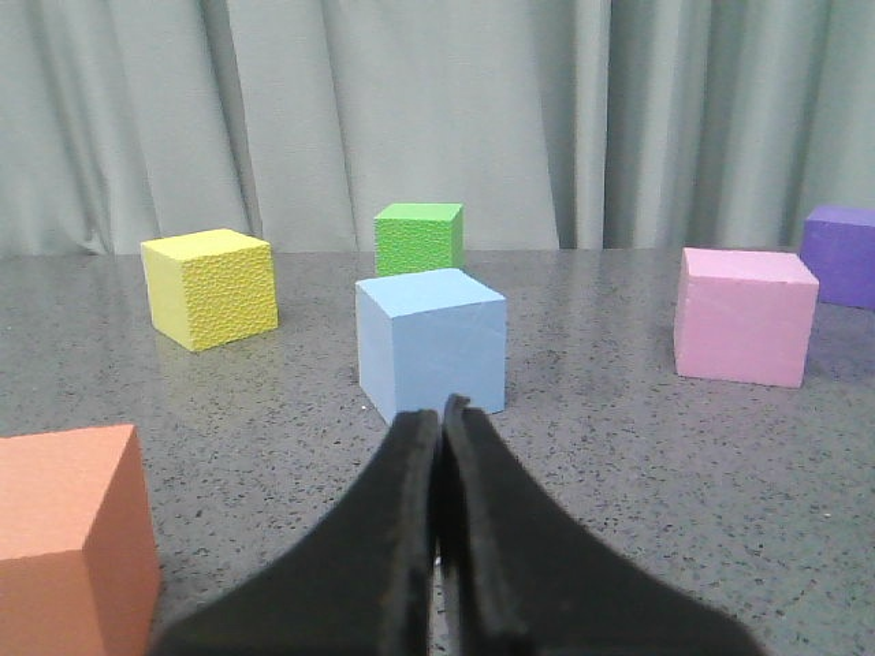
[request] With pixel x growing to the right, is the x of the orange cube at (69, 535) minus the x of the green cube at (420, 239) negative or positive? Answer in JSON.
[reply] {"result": "negative"}
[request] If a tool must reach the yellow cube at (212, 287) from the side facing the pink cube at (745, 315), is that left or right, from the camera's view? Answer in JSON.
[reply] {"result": "right"}
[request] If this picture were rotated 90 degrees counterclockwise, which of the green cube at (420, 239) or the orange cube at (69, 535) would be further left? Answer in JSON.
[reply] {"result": "the green cube"}
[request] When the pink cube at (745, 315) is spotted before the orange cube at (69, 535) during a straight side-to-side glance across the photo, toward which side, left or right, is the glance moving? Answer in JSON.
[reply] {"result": "left"}
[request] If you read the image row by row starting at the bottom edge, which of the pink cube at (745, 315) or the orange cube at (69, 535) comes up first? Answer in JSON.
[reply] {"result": "the orange cube"}
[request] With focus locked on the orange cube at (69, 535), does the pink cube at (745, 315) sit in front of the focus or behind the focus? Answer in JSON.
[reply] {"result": "behind the focus"}
